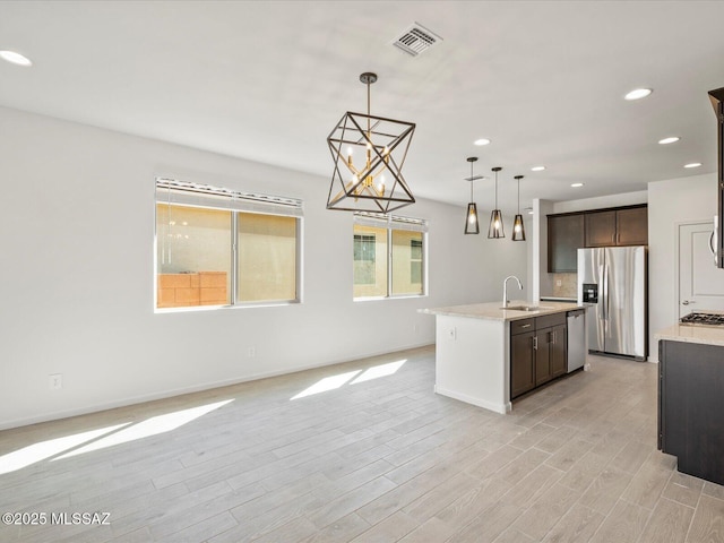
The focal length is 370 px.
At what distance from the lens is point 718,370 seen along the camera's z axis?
2.35m

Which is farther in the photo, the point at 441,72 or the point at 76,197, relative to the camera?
the point at 76,197

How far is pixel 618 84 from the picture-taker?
8.63 feet

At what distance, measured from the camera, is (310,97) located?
9.29ft

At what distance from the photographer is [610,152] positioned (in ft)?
13.5

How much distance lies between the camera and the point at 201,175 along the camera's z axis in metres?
4.16

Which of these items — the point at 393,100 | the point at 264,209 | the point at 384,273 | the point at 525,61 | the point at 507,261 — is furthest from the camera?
the point at 507,261

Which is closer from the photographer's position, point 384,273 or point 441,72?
point 441,72

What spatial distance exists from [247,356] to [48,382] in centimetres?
184

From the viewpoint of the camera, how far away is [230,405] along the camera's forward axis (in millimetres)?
3725

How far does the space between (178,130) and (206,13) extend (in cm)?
190

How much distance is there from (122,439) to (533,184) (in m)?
5.95

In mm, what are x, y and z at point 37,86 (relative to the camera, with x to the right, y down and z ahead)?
(-2373, -1354, 2727)

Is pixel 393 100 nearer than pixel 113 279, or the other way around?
pixel 393 100

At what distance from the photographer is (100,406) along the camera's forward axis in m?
3.54

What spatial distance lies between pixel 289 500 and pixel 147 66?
2860mm

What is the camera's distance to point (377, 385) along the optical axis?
14.4 ft

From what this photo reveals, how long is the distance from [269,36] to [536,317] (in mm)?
3607

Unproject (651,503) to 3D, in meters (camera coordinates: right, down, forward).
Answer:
(1.66, 1.34, 2.14)

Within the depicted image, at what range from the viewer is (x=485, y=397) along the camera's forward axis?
145 inches

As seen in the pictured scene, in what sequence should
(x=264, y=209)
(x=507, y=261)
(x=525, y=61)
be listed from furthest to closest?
(x=507, y=261)
(x=264, y=209)
(x=525, y=61)

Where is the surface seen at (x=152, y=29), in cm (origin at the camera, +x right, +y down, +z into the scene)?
(-116, -134, 206)

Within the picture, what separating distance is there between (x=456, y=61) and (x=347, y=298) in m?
3.67
